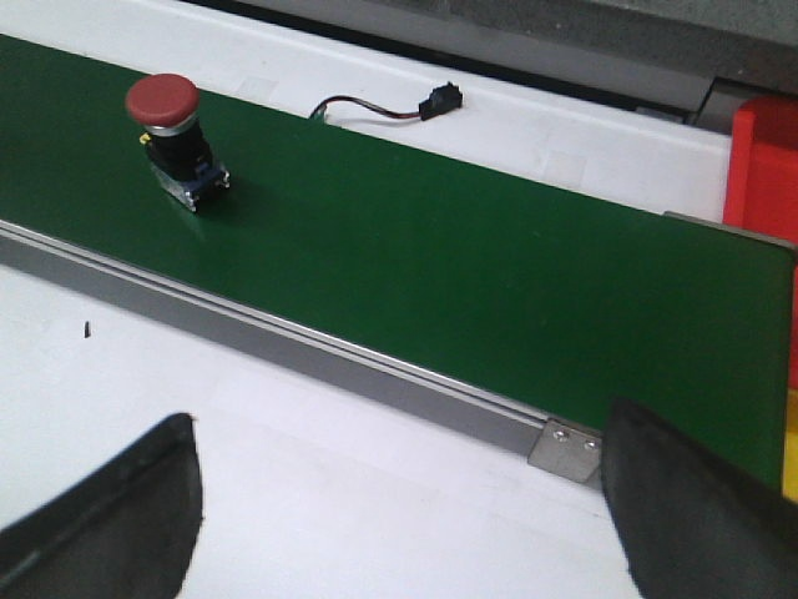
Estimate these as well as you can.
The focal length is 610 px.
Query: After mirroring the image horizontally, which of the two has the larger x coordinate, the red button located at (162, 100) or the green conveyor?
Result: The red button.
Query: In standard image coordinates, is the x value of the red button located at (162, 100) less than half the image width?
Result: Yes.
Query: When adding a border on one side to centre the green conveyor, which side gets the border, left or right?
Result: Right.
